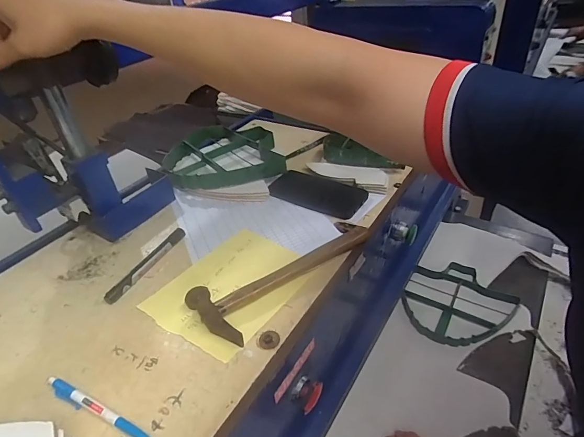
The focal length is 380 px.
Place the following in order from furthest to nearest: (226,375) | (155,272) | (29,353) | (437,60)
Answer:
(155,272)
(29,353)
(226,375)
(437,60)

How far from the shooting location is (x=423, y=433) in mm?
615

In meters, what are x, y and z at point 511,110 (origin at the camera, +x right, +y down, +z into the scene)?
(0.158, -0.078, 0.272)

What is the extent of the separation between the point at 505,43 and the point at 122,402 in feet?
5.17

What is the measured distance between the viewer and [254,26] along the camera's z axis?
1.105 feet

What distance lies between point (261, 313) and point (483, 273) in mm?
638

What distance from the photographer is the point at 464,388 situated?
2.185ft

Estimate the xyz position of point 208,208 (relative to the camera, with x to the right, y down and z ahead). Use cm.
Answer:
(-14.0, -1.7, 63.1)

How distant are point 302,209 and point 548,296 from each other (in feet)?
2.04

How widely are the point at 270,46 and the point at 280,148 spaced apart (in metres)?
0.43

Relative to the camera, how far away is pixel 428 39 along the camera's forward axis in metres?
0.93

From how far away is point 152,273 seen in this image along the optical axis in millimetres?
513

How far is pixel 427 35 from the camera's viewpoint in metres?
0.92

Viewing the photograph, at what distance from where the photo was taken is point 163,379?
1.274 ft

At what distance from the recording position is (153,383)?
1.263ft

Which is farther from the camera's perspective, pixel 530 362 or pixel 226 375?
pixel 530 362

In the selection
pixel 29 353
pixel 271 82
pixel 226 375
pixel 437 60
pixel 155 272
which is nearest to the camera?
pixel 437 60

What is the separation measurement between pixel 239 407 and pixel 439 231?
0.65 meters

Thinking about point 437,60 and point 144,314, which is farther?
point 144,314

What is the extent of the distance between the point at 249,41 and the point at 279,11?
27.08 inches

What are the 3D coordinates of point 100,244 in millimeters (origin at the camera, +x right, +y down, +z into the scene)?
(-293, 40, 575)

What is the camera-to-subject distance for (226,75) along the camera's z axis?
35.8 centimetres

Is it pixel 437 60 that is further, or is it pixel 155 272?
pixel 155 272
